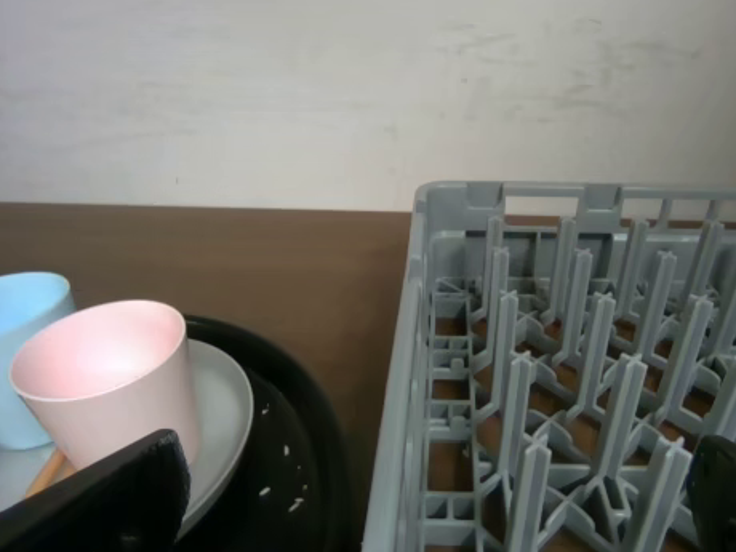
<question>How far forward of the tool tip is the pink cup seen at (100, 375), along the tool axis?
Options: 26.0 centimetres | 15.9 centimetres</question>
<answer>15.9 centimetres</answer>
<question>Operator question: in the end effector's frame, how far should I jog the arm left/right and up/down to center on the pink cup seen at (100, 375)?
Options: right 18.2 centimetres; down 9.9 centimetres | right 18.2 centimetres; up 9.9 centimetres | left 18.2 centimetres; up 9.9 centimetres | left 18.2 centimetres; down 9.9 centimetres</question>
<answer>left 18.2 centimetres; down 9.9 centimetres</answer>
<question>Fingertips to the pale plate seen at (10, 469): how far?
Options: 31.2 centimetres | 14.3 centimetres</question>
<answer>31.2 centimetres</answer>
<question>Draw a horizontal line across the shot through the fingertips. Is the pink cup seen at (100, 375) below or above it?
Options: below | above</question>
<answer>above</answer>
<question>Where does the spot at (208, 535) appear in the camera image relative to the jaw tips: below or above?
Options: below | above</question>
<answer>below</answer>
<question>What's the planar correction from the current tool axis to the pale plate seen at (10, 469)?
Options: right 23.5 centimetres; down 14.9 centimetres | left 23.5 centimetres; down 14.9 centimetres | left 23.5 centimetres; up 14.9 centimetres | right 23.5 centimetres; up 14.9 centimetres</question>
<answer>left 23.5 centimetres; down 14.9 centimetres</answer>
